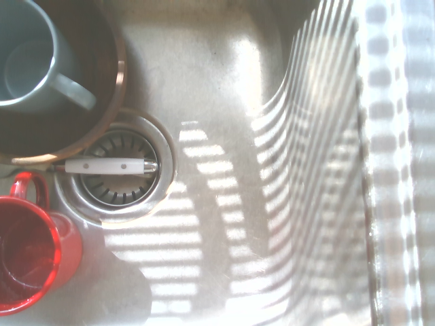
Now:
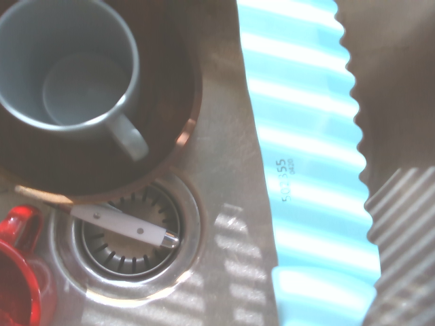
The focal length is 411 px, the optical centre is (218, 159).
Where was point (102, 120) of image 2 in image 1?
[45, 82]
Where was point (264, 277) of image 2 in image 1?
[230, 167]
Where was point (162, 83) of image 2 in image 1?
[94, 45]
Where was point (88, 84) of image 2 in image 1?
[41, 69]
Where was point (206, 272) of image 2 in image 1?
[185, 179]
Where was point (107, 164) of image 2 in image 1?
[78, 124]
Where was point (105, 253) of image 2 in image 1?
[109, 195]
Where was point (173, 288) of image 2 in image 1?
[165, 199]
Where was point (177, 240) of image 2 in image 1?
[155, 164]
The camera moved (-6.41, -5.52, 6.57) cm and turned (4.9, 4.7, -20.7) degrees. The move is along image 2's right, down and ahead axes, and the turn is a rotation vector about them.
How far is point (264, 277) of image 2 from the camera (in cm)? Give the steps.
Same point in image 1: (230, 167)
Lens distortion: small
With the camera's turn undone = (230, 167) rotated by (-4.9, -4.7, 20.7) degrees = (187, 199)
Disparity in y = 199 - 277 = -78 px
Pixels from centre = 199 - 159 = 40 px
Depth = (focal length × move down - pixels from centre × move ahead) / disparity = (411 × (-5.52) - 40 × 6.57) / (-78) = (-2268.72 - 262.8) / (-78) = -2531.52 / (-78) = 32.5 cm
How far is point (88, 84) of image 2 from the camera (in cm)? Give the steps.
Same point in image 1: (41, 69)
Lens distortion: small
With the camera's turn undone = (41, 69) rotated by (-4.9, -4.7, 20.7) degrees = (43, 39)
Disparity in x = 43 - 88 = -45 px
Pixels from centre = 43 - 218 = -175 px
Depth = (focal length × move right - pixels from centre × move ahead) / disparity = (411 × (-6.41) - (-175) × 6.57) / (-45) = (-2634.51 - (-1149.75)) / (-45) = -1484.76 / (-45) = 33.0 cm
